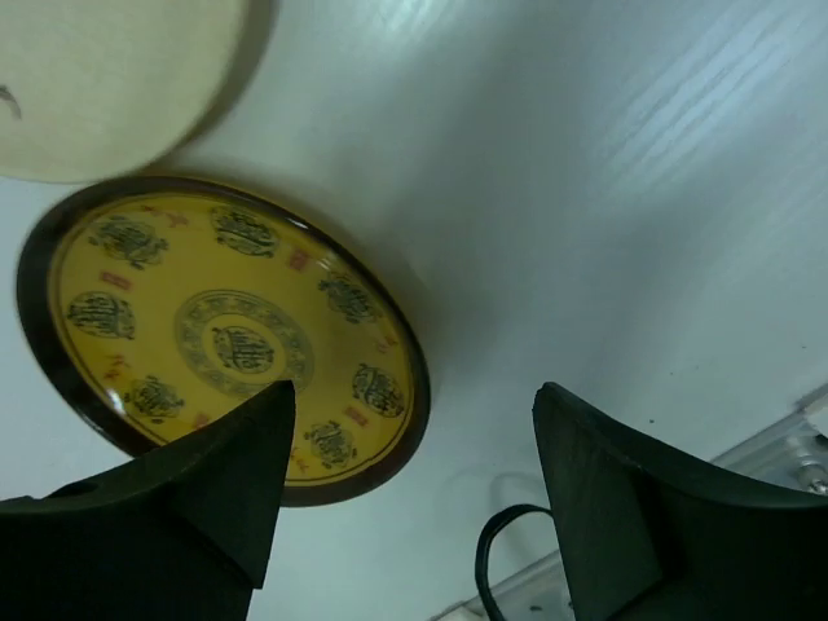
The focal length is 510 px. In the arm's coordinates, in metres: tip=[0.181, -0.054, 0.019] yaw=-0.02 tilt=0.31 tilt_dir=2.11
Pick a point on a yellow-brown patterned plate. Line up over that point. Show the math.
Yellow-brown patterned plate: pixel (174, 294)
Going straight down, the gripper lands at: (430, 324)
Gap right in the image ≈ -0.090 m
Gap up in the image ≈ 0.008 m
Image right, in the arm's axes = (cos(yaw), sin(yaw)) = (cos(-0.02), sin(-0.02)) = (1.000, -0.020)
Image up, in the arm's axes = (-sin(yaw), cos(yaw)) = (0.020, 1.000)
Move = gap right × image right + gap up × image up = -0.090 × (1.000, -0.020) + 0.008 × (0.020, 1.000) = (-0.090, 0.010) m
Goal = tip + move = (0.181, -0.054) + (-0.090, 0.010) = (0.091, -0.044) m
Length of the move = √((-0.090)² + 0.010²) = 0.091 m
Lined up already (within 0.02 m)? 0.091 ≥ 0.02, so no
